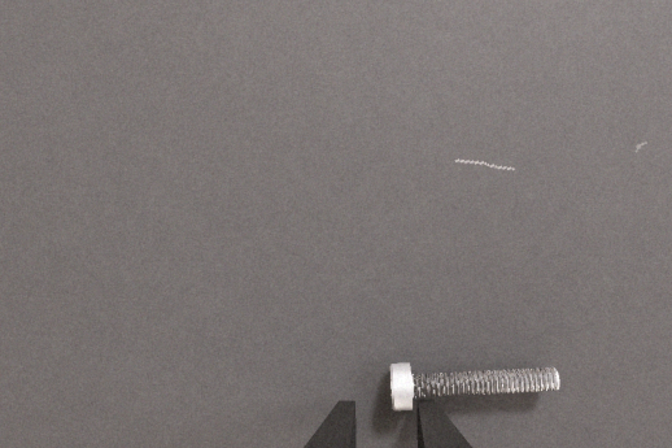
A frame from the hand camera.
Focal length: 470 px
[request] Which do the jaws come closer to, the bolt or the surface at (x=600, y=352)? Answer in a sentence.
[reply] The closer one is the bolt.
